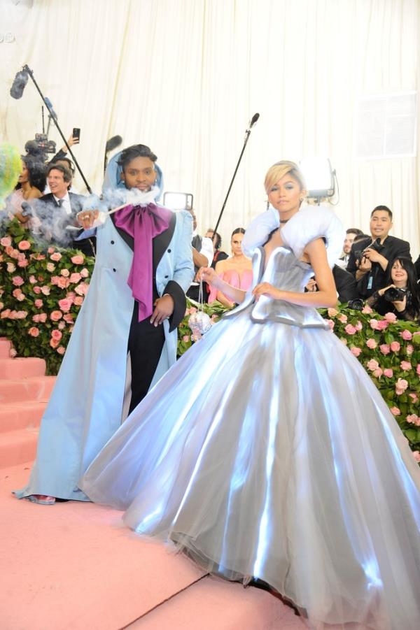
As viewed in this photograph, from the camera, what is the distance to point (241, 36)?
29.7ft

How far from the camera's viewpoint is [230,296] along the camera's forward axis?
2.83 meters

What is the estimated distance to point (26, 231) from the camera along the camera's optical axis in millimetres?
4867

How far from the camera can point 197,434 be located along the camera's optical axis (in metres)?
2.19

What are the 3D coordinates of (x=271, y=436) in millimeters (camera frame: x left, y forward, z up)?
(-199, 2100, -396)

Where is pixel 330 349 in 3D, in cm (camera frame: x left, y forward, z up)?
(-44, 239, -13)

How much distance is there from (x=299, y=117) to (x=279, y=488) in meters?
7.45

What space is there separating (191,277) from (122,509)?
1.05 meters

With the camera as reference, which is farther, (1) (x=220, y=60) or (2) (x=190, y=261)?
(1) (x=220, y=60)

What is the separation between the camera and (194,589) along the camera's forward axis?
2125 mm

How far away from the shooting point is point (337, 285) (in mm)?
4980

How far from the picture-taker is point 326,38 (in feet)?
27.8

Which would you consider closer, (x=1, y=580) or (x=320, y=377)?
(x=1, y=580)

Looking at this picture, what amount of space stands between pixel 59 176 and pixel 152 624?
369 centimetres

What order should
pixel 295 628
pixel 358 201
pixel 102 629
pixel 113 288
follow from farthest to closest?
pixel 358 201 → pixel 113 288 → pixel 295 628 → pixel 102 629

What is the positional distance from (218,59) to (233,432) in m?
8.07

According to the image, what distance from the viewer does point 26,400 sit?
4266 millimetres

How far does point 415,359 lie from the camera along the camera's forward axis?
4.14m

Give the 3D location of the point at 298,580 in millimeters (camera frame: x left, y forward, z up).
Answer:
(-253, 1845, -757)

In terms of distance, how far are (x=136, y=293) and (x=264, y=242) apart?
582 millimetres

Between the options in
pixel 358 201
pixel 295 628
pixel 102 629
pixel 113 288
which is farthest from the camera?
pixel 358 201

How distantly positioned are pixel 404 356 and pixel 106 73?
6.93 m

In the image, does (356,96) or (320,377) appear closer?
(320,377)
